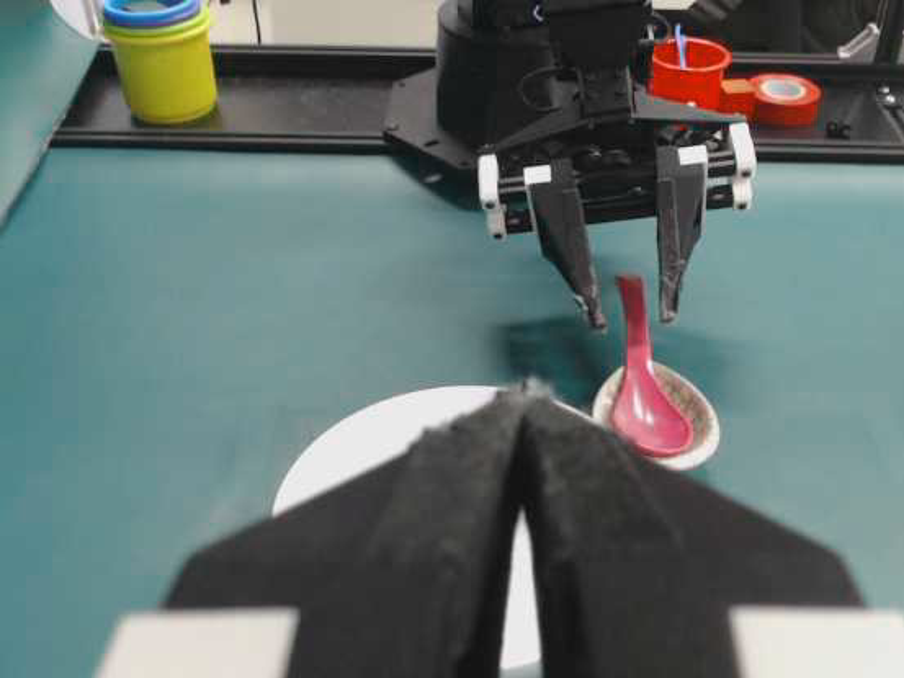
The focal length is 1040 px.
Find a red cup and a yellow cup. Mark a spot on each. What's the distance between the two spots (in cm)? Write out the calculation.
Red cup: pixel (690, 69), depth ~ 76.9 cm
Yellow cup: pixel (165, 67), depth ~ 74.9 cm
Offset in the image plane ~ 38.2 cm
Depth offset = 76.9 - 74.9 = 2.0 cm
Straight-line distance = sqrt(offset in the image plane**2 + depth offset**2) = sqrt(38.2**2 + 2.0**2) = 38.3 cm
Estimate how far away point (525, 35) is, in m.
0.69
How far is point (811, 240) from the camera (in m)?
0.68
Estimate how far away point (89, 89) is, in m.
0.82
